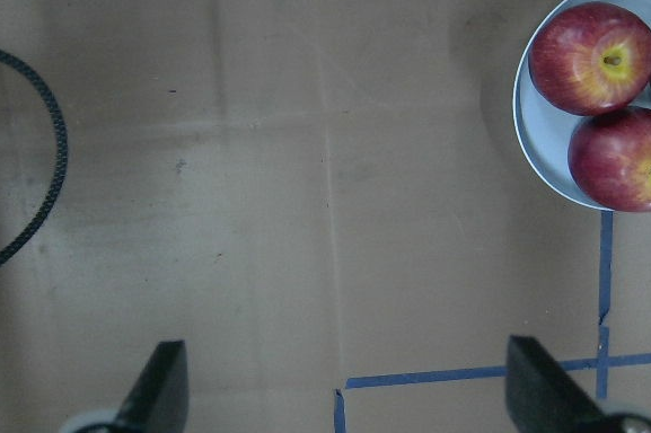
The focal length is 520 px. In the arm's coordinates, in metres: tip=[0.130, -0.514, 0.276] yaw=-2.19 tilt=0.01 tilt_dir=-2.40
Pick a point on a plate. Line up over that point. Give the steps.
Plate: pixel (544, 127)
Going straight down, the gripper lands at: (318, 198)
Gap right in the picture ≈ 0.183 m
Gap up in the picture ≈ 0.054 m
Picture right, in the arm's axes = (cos(yaw), sin(yaw)) = (cos(-2.19), sin(-2.19)) = (-0.580, -0.814)
Picture up, in the arm's axes = (-sin(yaw), cos(yaw)) = (0.814, -0.580)
Move = gap right × picture right + gap up × picture up = 0.183 × (-0.580, -0.814) + 0.054 × (0.814, -0.580) = (-0.062, -0.180) m
Target = tip + move = (0.130, -0.514) + (-0.062, -0.180) = (0.068, -0.694) m
Distance to move = √((-0.062)² + (-0.180)²) = 0.190 m
Lined up to begin with (within 0.02 m)? 0.190 ≥ 0.02, so no
